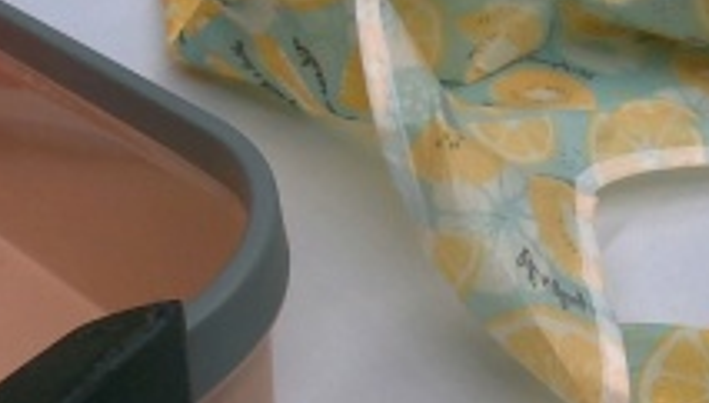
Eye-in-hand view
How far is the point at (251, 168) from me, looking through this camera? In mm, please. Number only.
136
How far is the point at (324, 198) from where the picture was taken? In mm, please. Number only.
276
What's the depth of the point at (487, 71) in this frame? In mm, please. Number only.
327
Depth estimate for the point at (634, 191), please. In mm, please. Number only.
273
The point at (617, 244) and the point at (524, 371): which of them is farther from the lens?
point at (617, 244)
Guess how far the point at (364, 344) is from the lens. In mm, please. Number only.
222
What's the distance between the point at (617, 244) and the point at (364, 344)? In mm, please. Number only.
101
